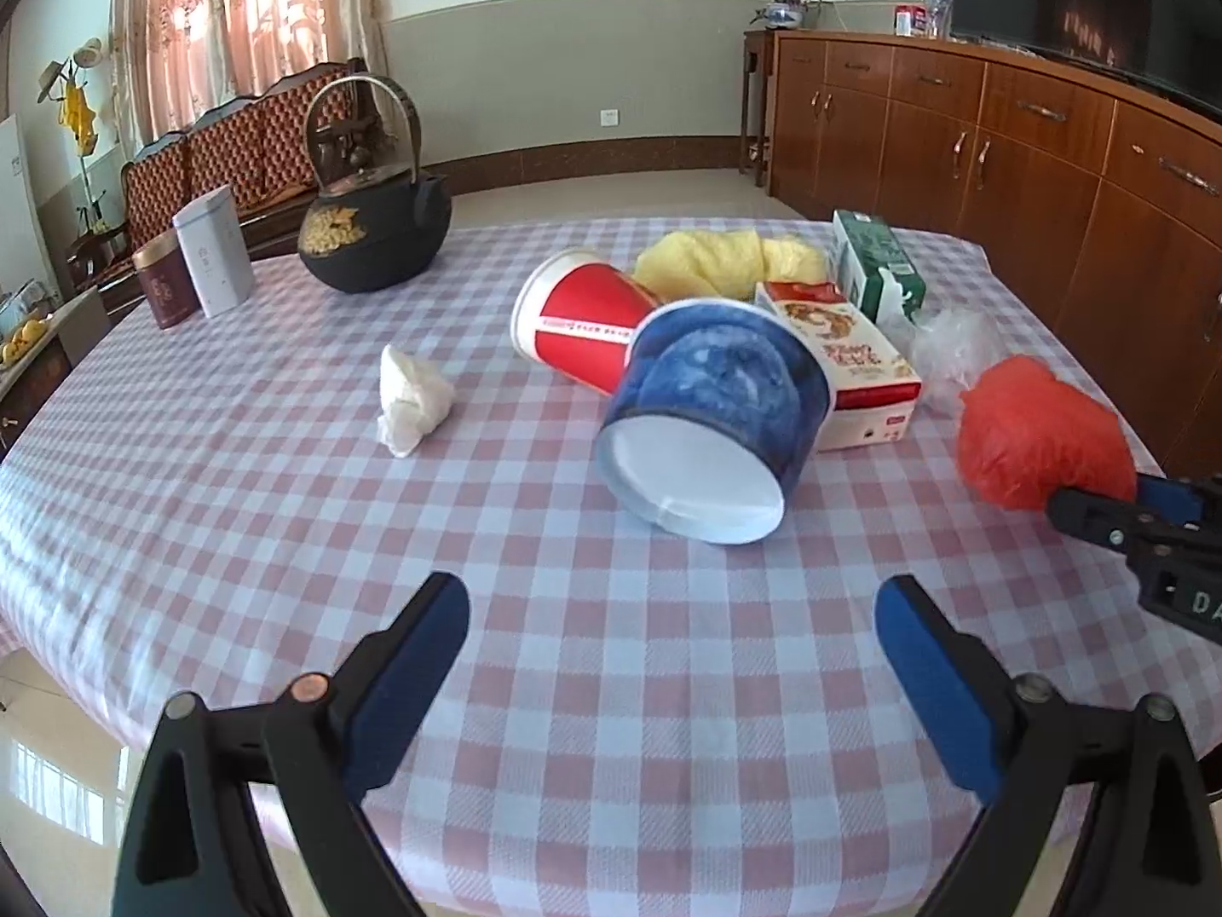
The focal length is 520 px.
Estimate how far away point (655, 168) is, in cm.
241.7
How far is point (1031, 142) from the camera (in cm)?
78.7
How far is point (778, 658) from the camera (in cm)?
16.1
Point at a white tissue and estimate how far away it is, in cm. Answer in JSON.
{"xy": [414, 393], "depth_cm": 22.9}
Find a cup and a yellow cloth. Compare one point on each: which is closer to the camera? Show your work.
Cup: at (575, 315), depth ≈ 23.8 cm
Yellow cloth: at (693, 262), depth ≈ 29.2 cm
Compare the depths: 23.8 < 29.2
Answer: cup
